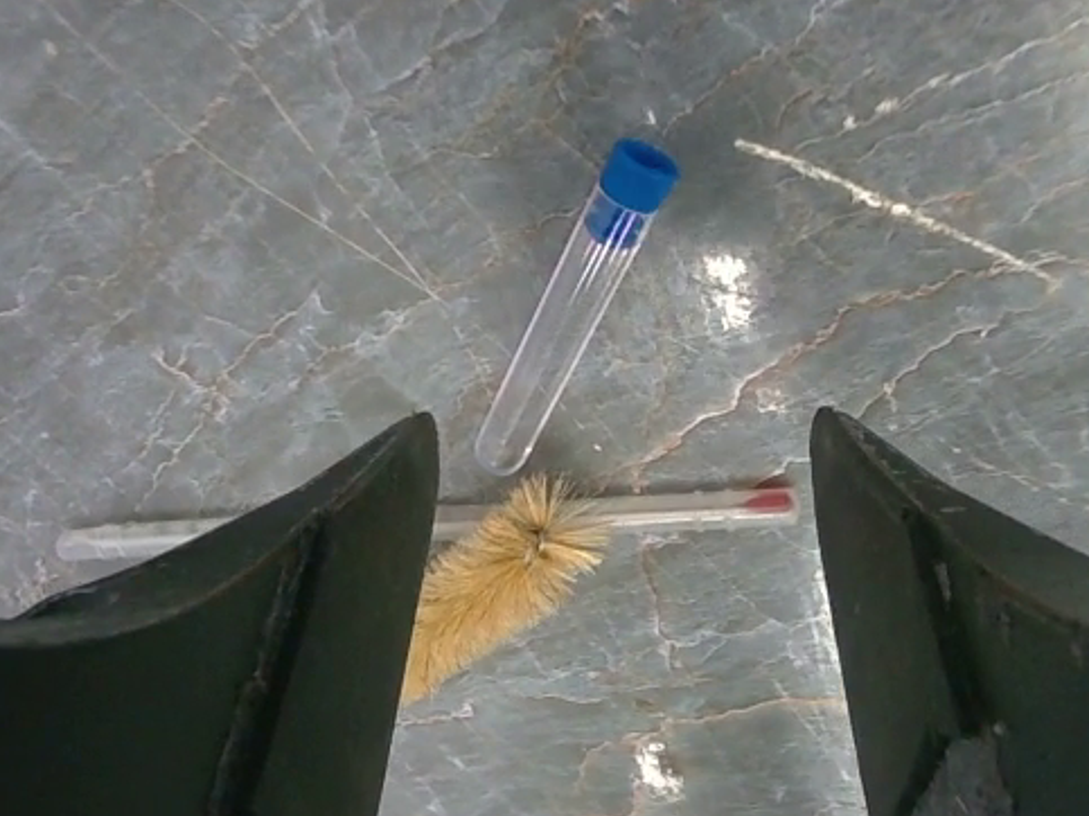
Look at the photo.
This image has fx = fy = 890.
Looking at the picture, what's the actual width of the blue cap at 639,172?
13 millimetres
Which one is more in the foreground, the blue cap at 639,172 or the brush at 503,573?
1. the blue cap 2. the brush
1.
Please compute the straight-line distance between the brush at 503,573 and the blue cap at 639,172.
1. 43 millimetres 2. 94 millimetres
2.
